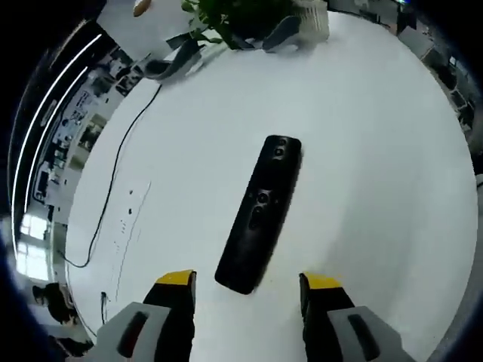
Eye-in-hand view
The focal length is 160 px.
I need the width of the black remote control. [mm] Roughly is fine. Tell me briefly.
I'd say 39 mm.
